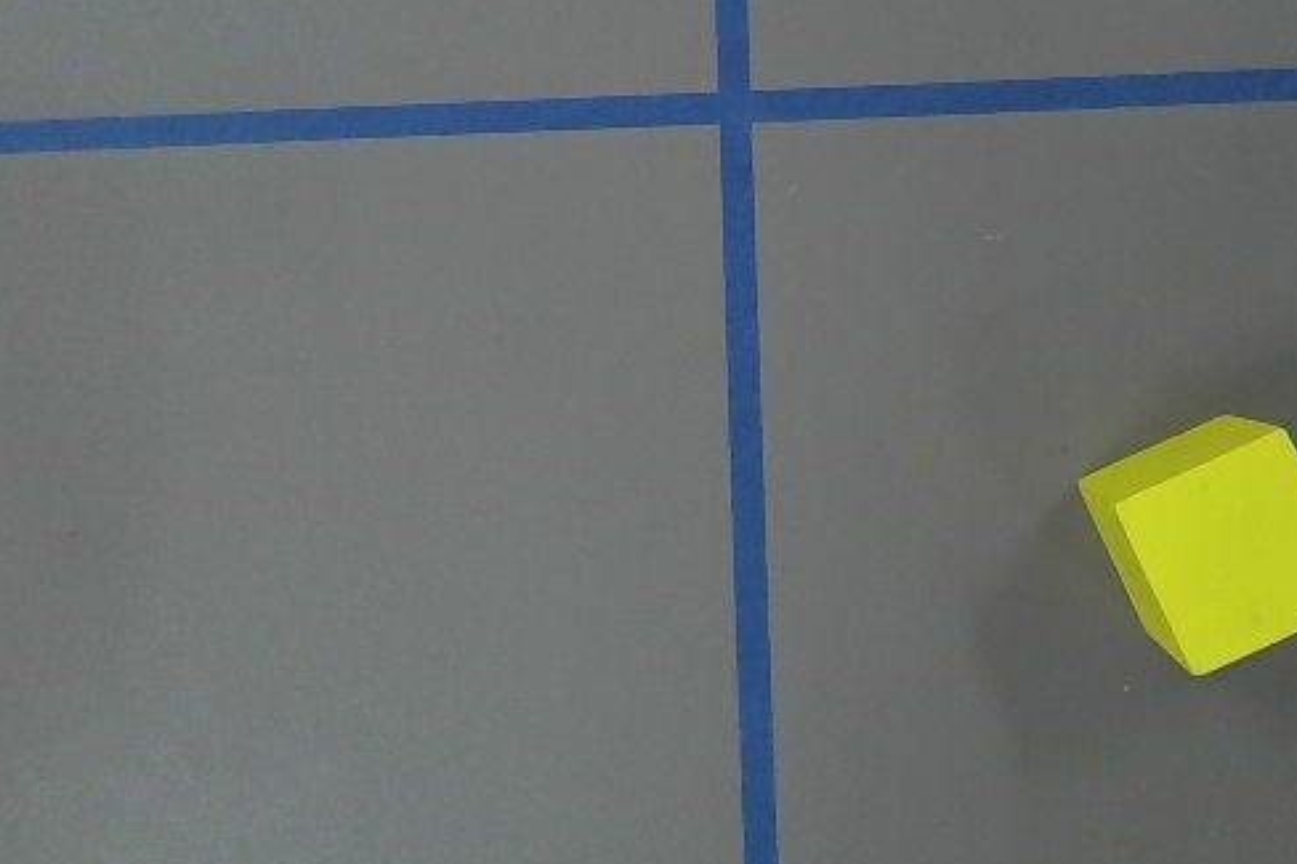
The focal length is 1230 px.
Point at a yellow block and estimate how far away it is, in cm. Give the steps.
Location: (1210, 517)
Opposite edges: (1173, 439), (1269, 641)
Apparent span = √((1269 - 1173)² + (641 - 439)²) = 224 px
Real span ≈ 6.0 cm
Depth = focal length × real span / apparent span = 1230 × 6.0 / 224 = 32.9 cm
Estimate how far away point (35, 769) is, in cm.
37.1
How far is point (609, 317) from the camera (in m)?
0.38
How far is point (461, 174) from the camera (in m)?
0.38
